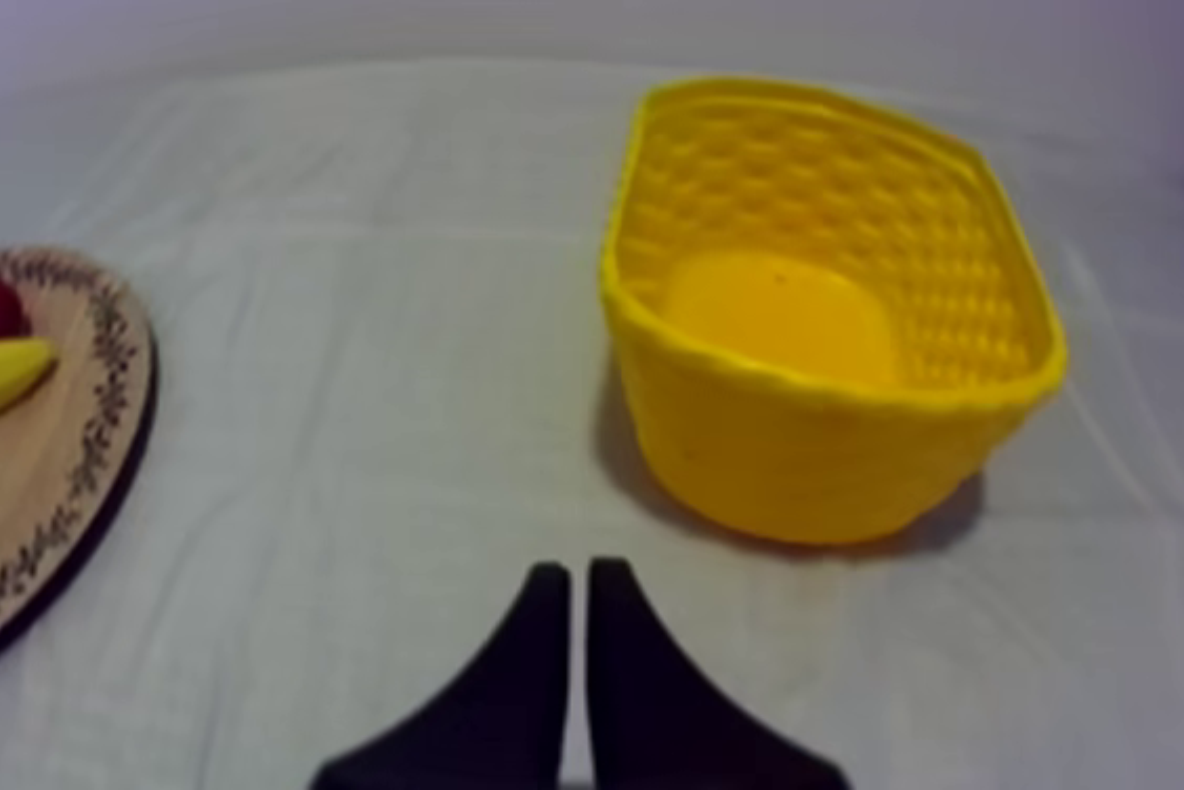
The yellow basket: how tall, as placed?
About 10.2cm.

